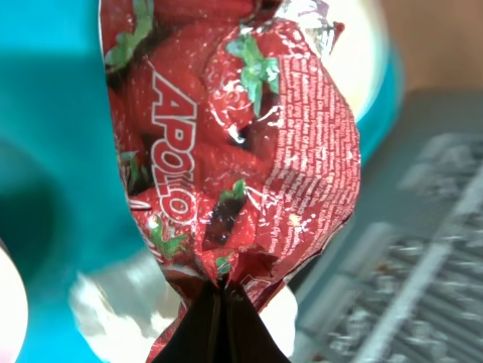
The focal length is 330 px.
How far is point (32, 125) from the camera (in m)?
0.188
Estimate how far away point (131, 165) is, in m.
0.093
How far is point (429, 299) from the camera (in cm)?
33.9
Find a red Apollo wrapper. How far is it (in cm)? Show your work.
Position in the image: (236, 135)
Opposite edges: (123, 180), (357, 145)
Apparent span = sqrt((357 - 123)**2 + (180 - 145)**2) = 237 px
True span ~ 7.1 cm
Depth = focal length * true span / apparent span = 330 * 7.1 / 237 = 9.9 cm
